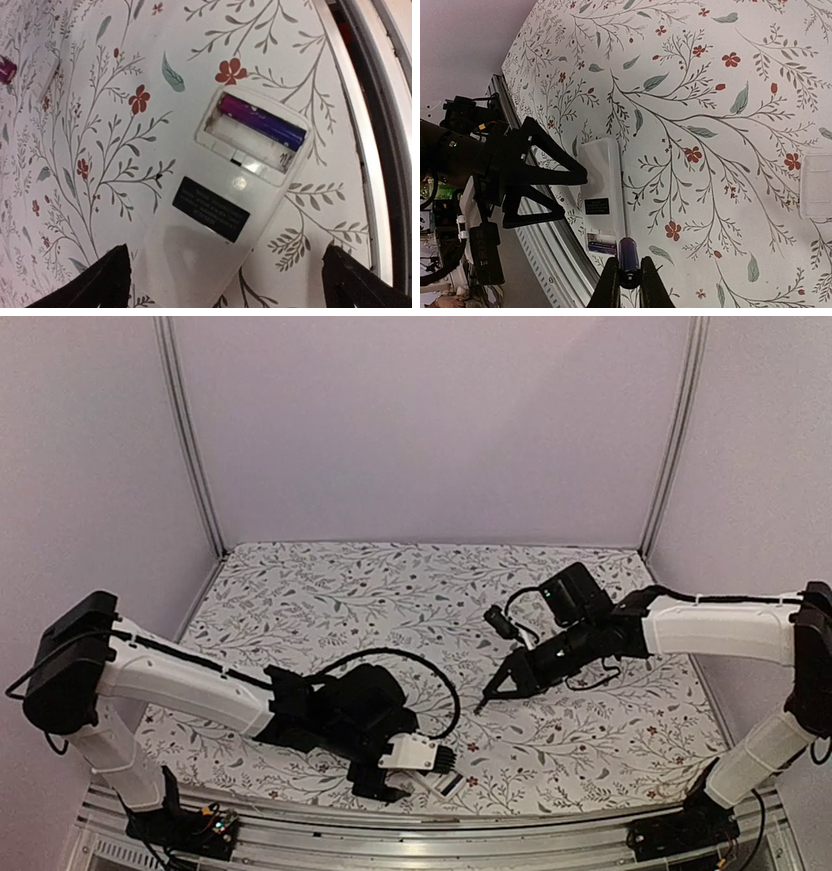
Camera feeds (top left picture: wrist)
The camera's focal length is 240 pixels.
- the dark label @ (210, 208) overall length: 3.7 cm.
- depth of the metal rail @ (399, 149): 10.5 cm.
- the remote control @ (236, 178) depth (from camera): 11.0 cm.
